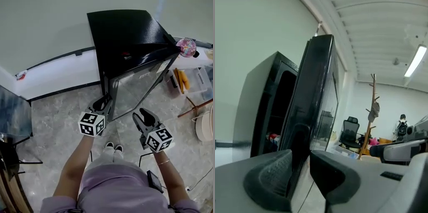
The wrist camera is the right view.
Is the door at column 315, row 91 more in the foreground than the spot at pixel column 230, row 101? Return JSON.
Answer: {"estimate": true}
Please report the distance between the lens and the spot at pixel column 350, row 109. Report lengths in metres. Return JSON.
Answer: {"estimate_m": 3.347}
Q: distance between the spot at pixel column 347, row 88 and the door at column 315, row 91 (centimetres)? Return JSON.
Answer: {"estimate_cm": 271.8}
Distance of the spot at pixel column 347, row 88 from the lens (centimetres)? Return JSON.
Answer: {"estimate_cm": 263.6}
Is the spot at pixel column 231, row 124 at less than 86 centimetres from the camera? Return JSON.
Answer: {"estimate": true}
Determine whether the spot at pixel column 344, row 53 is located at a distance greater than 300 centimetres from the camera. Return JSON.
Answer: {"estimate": false}
